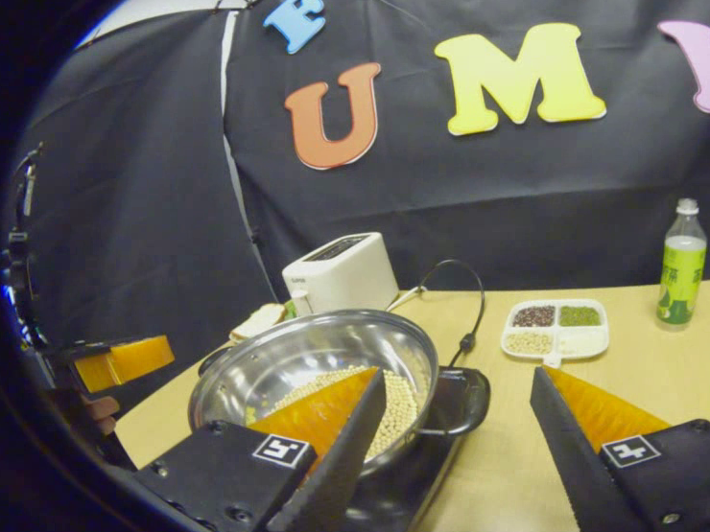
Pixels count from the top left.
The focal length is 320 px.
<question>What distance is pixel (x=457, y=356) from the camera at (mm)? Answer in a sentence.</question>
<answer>Looking through the camera, pixel (x=457, y=356) is about 413 mm away.</answer>
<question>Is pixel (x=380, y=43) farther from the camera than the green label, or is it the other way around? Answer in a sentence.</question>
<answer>Between pixel (x=380, y=43) and the green label, the one lying at greater depth is pixel (x=380, y=43).</answer>
